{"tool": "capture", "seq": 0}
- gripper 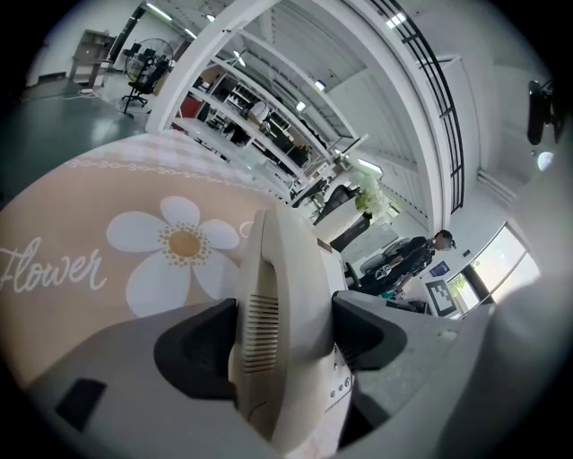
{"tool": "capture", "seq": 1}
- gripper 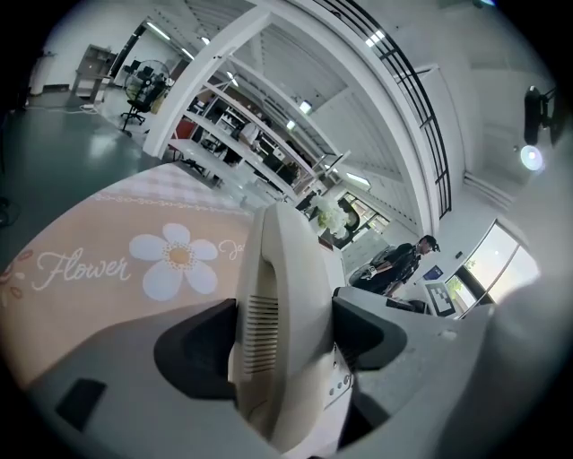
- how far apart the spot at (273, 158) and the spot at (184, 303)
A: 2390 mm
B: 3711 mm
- A
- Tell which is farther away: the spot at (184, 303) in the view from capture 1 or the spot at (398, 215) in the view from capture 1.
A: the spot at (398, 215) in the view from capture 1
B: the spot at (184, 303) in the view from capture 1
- A
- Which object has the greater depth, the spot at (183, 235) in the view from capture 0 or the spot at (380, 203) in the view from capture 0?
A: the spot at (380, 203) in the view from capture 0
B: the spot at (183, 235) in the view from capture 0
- A
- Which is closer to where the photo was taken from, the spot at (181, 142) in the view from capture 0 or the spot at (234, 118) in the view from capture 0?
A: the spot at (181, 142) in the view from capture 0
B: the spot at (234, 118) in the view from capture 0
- A
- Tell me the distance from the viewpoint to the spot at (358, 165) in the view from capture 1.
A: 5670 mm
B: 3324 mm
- B
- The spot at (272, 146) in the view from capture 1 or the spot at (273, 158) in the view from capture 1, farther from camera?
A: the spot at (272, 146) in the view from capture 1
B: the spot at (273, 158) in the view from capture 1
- A
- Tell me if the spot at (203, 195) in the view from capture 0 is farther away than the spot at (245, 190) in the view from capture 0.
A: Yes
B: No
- B
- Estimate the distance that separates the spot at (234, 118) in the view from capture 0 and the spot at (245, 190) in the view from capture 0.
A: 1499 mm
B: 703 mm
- A
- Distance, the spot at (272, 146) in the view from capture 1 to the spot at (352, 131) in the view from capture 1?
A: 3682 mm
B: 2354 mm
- A
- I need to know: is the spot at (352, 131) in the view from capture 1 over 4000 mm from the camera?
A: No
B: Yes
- A
